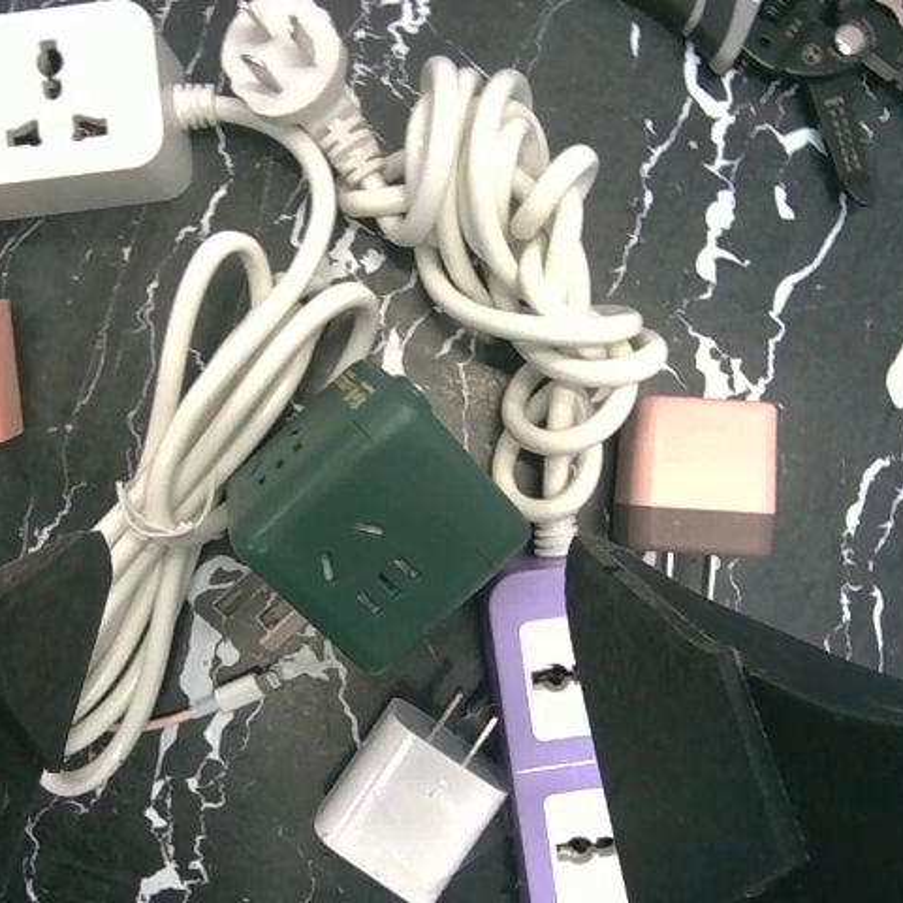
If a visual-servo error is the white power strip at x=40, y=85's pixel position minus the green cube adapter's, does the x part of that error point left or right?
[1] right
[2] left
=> 2
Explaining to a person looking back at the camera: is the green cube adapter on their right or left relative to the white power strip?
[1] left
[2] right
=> 1
